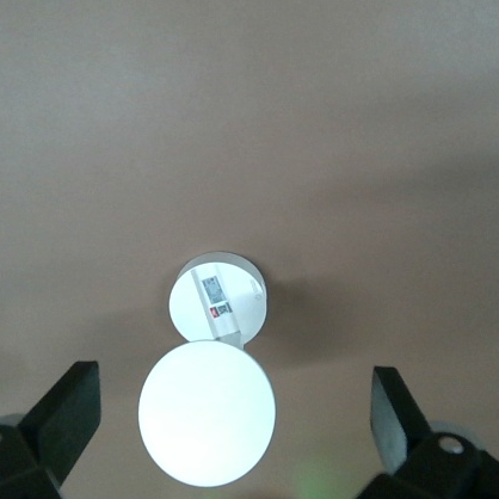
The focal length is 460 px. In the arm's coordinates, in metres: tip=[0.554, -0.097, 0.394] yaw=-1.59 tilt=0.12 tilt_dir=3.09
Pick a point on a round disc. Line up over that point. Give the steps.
Round disc: pixel (207, 411)
Where the gripper would land: (257, 201)
Error right in the picture: about -0.041 m
Error up in the picture: about -0.144 m
Picture right, in the arm's axes = (cos(yaw), sin(yaw)) = (cos(-1.59), sin(-1.59)) = (-0.019, -1.000)
Picture up, in the arm's axes = (-sin(yaw), cos(yaw)) = (1.000, -0.019)
Move = error right * picture right + error up * picture up = -0.041 * (-0.019, -1.000) + (-0.144) * (1.000, -0.019) = (-0.143, 0.044) m
Goal = tip + move = (0.554, -0.097) + (-0.143, 0.044) = (0.411, -0.053) m
Distance to move = sqrt((-0.143)^2 + 0.044^2) = 0.150 m
Lined up to begin with (within 0.02 m)? 0.150 >= 0.02, so no
